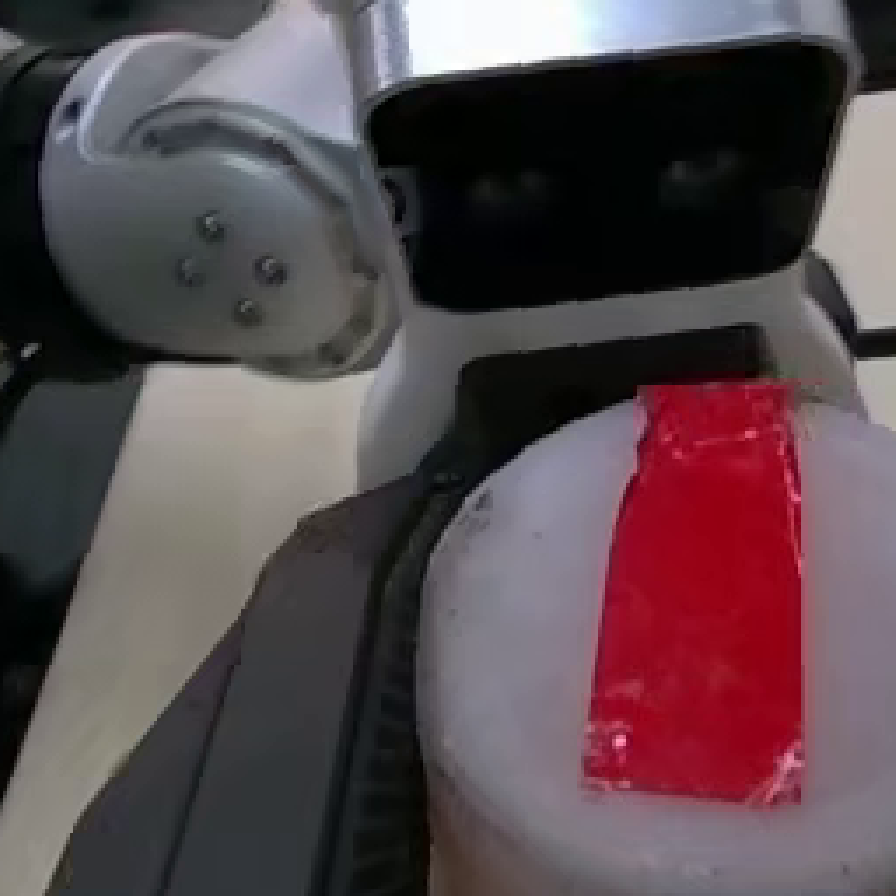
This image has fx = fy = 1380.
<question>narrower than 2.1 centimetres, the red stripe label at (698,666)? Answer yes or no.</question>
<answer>yes</answer>
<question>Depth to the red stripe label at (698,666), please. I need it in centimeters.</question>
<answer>7.3 centimetres</answer>
